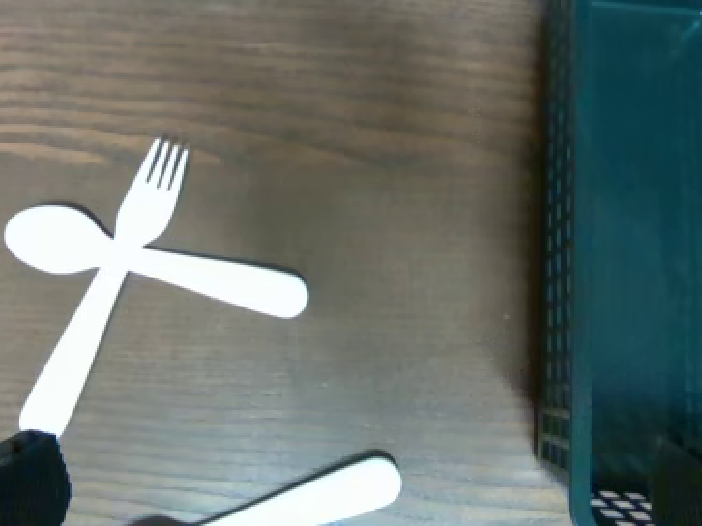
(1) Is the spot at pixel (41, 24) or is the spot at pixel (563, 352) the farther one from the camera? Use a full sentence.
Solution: Of the two, the spot at pixel (41, 24) and the spot at pixel (563, 352), the farther is the spot at pixel (41, 24).
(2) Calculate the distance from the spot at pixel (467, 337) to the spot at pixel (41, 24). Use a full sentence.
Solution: Taking depth into account, the spot at pixel (467, 337) and the spot at pixel (41, 24) are 0.292 m apart.
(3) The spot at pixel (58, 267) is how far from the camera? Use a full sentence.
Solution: The spot at pixel (58, 267) lies at roughly 0.321 m from the camera.
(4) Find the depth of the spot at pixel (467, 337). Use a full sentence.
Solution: Looking through the camera, the spot at pixel (467, 337) is about 0.323 m away.
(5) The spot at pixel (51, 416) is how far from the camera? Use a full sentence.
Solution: The scene depth at the spot at pixel (51, 416) is 0.308 m.
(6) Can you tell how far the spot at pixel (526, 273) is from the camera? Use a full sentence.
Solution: In camera coordinates, the spot at pixel (526, 273) has a depth of 0.330 m.
